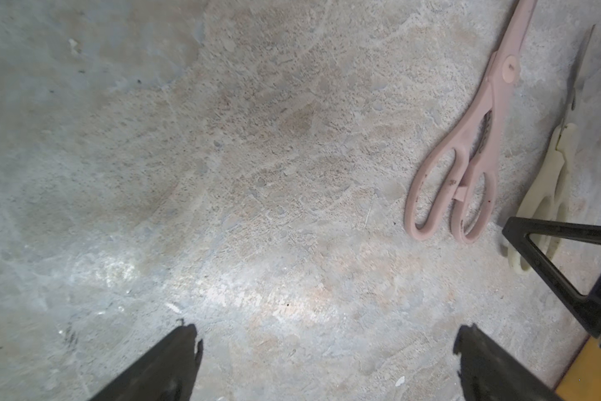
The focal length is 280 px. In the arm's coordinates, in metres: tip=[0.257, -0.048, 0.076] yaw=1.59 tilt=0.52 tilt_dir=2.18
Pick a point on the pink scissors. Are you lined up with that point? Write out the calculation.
Pink scissors: pixel (509, 68)
Where the gripper would land: (278, 255)
Gap right in the image ≈ 0.157 m
Gap up in the image ≈ 0.099 m
Image right, in the arm's axes = (cos(yaw), sin(yaw)) = (cos(1.59), sin(1.59)) = (-0.019, 1.000)
Image up, in the arm's axes = (-sin(yaw), cos(yaw)) = (-1.000, -0.019)
Move = gap right * image right + gap up * image up = 0.157 * (-0.019, 1.000) + 0.099 * (-1.000, -0.019) = (-0.102, 0.155) m
Goal = tip + move = (0.257, -0.048) + (-0.102, 0.155) = (0.155, 0.107) m
Length of the move = sqrt((-0.102)^2 + 0.155^2) = 0.186 m
Lined up (within 0.02 m)? 0.186 >= 0.02, so no
